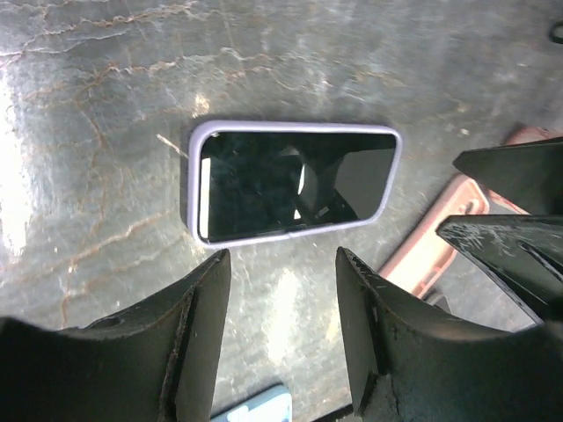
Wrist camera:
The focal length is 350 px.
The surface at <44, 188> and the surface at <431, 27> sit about 252 mm from each other.
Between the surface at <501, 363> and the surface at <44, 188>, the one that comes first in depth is the surface at <501, 363>.
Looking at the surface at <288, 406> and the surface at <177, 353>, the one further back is the surface at <288, 406>.
